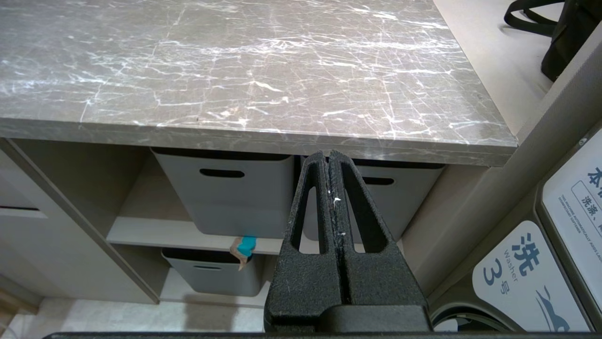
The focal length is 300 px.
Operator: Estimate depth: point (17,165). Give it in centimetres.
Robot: approximately 50.9 centimetres
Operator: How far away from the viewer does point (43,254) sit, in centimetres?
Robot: approximately 78.2 centimetres
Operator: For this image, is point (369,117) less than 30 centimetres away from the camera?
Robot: no
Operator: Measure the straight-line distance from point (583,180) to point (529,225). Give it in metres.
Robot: approximately 0.079 metres
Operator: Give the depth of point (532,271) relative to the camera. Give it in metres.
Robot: approximately 0.316 metres
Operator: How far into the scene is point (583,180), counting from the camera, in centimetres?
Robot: approximately 26.6 centimetres
